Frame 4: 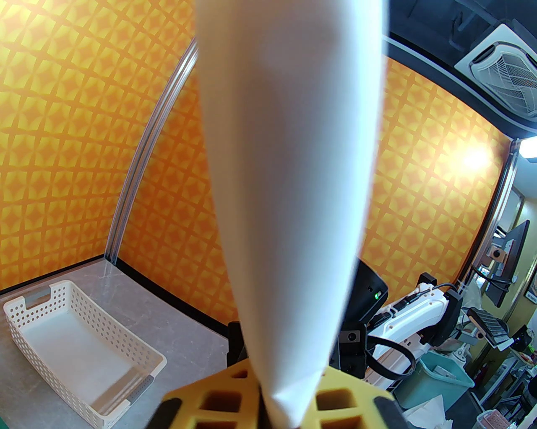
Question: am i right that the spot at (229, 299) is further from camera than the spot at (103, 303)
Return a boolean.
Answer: True

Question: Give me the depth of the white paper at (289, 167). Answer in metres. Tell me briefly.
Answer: The depth of the white paper at (289, 167) is 0.039 metres.

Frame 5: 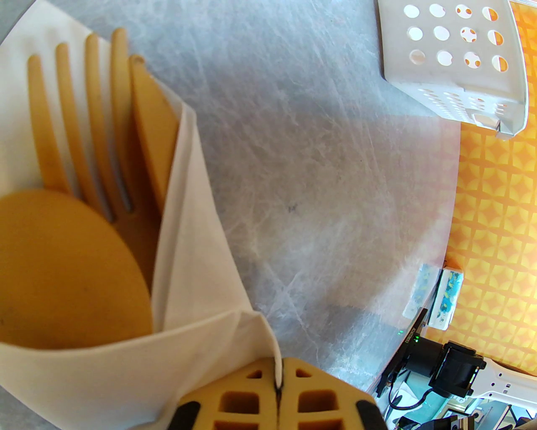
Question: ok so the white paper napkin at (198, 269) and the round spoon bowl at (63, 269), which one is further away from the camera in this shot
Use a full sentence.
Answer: Of the white paper napkin at (198, 269) and the round spoon bowl at (63, 269), the more remote from the camera is the white paper napkin.

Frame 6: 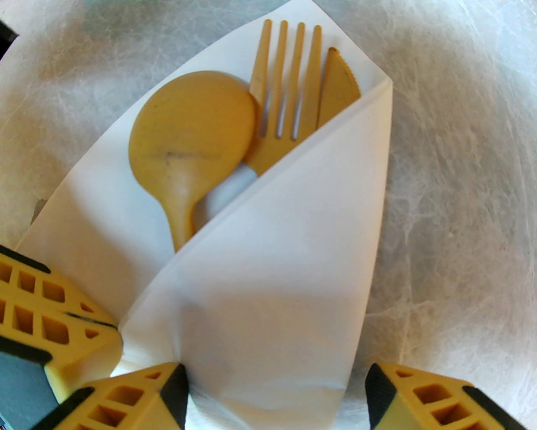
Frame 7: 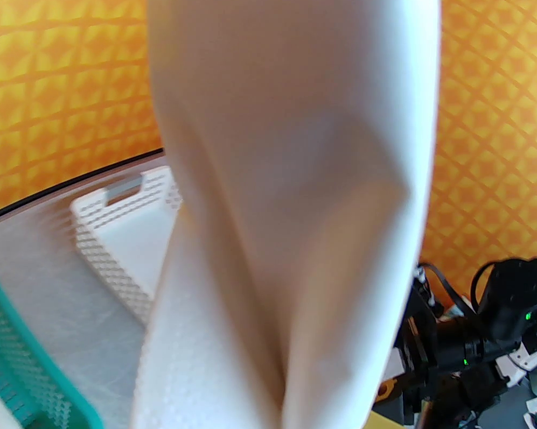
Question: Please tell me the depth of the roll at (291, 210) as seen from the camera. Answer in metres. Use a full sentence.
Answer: Looking through the camera, the roll at (291, 210) is about 0.057 metres away.

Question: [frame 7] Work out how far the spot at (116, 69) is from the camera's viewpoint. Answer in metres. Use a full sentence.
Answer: From the lens, the spot at (116, 69) is about 0.524 metres away.

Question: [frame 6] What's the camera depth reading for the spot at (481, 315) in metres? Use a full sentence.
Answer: From where the picture was taken, the spot at (481, 315) is about 0.091 metres away.

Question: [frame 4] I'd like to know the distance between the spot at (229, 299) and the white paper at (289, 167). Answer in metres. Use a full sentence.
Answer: The spot at (229, 299) and the white paper at (289, 167) are 0.794 metres apart.

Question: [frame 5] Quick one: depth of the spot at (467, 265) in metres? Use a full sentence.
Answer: The distance from the camera to the spot at (467, 265) is 0.552 metres.

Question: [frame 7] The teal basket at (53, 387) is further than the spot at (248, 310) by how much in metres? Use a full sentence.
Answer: Measured from the camera, the teal basket at (53, 387) sits behind the spot at (248, 310) by 0.191 metres.

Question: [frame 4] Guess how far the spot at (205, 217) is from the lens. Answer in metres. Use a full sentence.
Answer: The distance from the camera to the spot at (205, 217) is 0.777 metres.

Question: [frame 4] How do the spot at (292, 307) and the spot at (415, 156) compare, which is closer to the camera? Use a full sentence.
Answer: Looking at the spot at (292, 307) and the spot at (415, 156), the camera sits closer to the spot at (292, 307).

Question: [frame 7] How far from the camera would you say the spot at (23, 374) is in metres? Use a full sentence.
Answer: The spot at (23, 374) has a depth from the camera of 0.278 metres.

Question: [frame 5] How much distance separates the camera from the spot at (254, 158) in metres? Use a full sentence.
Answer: The distance between the lens and the spot at (254, 158) is 0.080 metres.

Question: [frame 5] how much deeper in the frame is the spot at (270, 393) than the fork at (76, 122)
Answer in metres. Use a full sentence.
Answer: The spot at (270, 393) sits deeper in the scene than the fork at (76, 122), by 0.023 metres.

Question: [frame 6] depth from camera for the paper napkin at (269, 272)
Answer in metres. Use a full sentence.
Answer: Looking through the camera, the paper napkin at (269, 272) is about 0.082 metres away.

